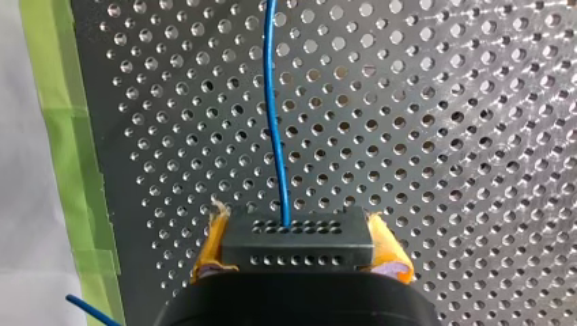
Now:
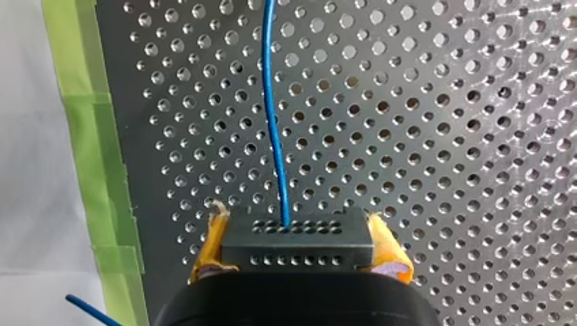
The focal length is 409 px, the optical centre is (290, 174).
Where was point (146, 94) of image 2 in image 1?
[121, 109]
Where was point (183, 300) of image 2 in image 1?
on the gripper
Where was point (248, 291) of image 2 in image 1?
on the gripper
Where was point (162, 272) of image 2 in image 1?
[138, 274]
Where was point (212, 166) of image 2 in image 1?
[184, 177]
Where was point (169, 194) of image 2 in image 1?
[143, 202]
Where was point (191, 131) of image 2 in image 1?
[163, 144]
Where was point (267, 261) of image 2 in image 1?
moved
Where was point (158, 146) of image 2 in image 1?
[133, 156]
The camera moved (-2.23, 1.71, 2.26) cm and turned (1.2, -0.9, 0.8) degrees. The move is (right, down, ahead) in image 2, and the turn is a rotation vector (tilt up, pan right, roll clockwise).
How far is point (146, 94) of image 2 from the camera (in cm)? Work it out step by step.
Same point in image 1: (121, 109)
Lens distortion: small
Corrected for the turn = (121, 109) rotated by (-1.2, 0.9, -0.8) degrees = (128, 120)
Disparity in y = 120 − 94 = 26 px
Pixels from centre = 120 − 174 = -54 px
Depth = (focal length × move down − pixels from centre × move ahead) ÷ disparity = (409 × 1.71 − (-54) × 2.26) ÷ 26 = (699.39 − (-122.04)) ÷ 26 = 821.43 ÷ 26 = 31.6 cm
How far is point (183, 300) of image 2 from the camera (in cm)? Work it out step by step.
Same point in image 1: it moves with the camera, so can't triangulate
Estimated depth ≈ 8.9 cm
